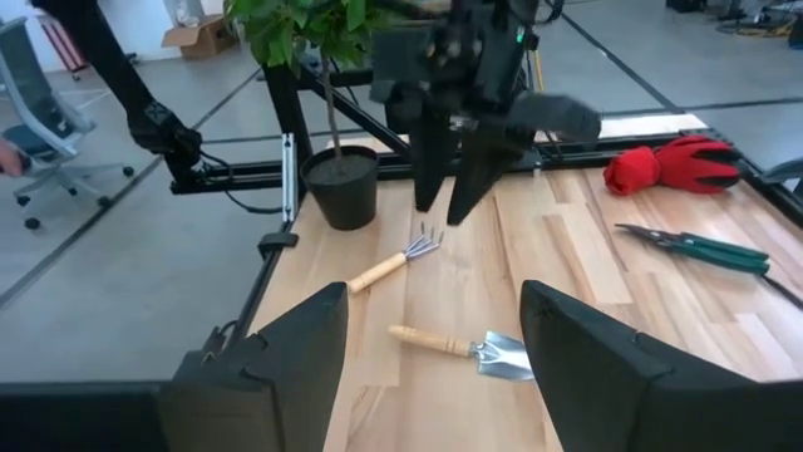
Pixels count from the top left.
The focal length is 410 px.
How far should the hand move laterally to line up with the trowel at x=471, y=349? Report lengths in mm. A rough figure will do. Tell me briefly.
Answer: Around 69 mm right.
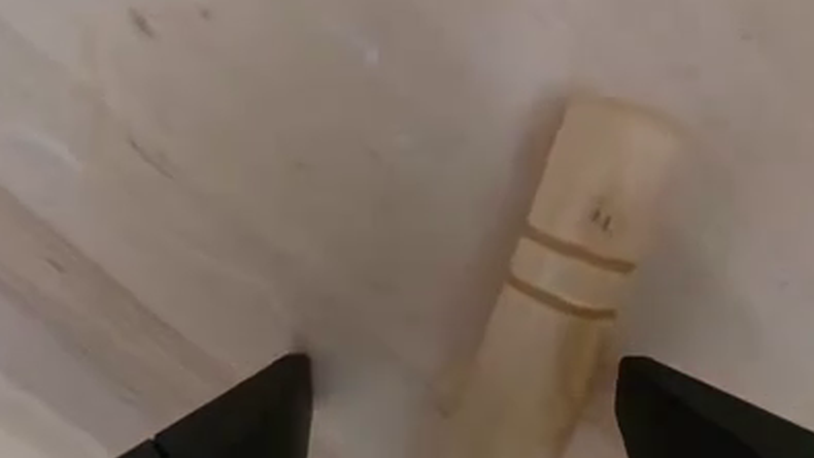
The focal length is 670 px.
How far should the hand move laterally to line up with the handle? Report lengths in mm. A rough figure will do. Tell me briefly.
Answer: Around 8 mm right.
